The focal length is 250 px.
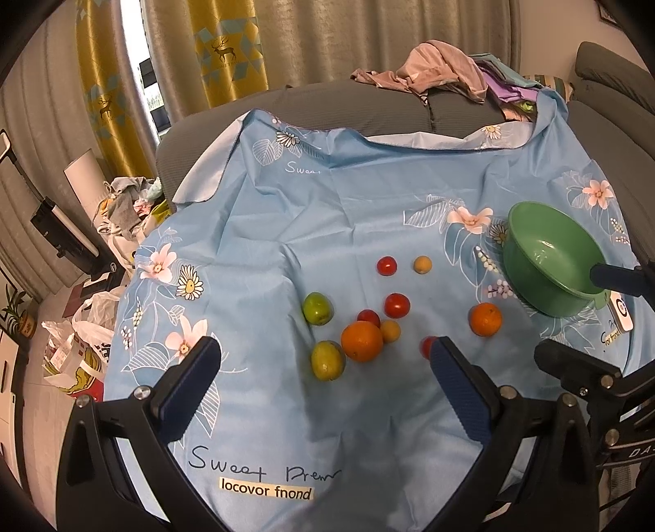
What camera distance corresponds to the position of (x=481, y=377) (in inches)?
2.80

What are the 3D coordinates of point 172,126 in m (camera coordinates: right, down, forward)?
(-0.455, -0.412, 0.545)

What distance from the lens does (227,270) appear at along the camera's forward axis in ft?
1.160

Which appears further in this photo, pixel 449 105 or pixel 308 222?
pixel 449 105

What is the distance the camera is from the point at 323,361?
247 mm

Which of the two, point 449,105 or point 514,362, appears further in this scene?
point 449,105

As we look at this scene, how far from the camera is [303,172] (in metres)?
0.582

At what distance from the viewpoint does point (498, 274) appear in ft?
0.926

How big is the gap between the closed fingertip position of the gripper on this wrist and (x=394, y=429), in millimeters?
154

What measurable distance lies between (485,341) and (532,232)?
9.67 inches

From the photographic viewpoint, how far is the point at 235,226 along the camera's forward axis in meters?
0.458

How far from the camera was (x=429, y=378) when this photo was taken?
24.0cm

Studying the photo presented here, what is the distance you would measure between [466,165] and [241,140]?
567 millimetres

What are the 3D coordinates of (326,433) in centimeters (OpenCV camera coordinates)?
(-0.1, 15.8, 20.0)

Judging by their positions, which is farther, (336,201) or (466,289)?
(336,201)

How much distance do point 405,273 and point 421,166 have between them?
13.72 inches

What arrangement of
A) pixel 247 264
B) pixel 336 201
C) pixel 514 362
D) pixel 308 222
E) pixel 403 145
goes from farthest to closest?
pixel 403 145, pixel 336 201, pixel 308 222, pixel 247 264, pixel 514 362

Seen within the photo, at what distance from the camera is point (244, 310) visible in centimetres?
32.9

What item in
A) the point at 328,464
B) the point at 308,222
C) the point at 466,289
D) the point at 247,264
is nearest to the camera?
the point at 328,464

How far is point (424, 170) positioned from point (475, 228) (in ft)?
0.827

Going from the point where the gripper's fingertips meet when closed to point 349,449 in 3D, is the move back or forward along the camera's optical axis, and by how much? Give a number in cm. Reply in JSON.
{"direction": "forward", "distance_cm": 5.7}

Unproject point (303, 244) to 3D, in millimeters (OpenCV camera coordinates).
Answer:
(-37, -35, 378)

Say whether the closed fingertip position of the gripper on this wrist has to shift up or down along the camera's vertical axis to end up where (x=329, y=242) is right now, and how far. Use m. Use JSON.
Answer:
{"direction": "up", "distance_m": 0.073}

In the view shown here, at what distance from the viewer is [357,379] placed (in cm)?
25.5

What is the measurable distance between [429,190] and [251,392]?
480mm

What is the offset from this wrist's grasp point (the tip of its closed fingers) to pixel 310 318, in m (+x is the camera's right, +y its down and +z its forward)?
(-0.021, 0.027, 0.165)

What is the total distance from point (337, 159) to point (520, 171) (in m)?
0.524
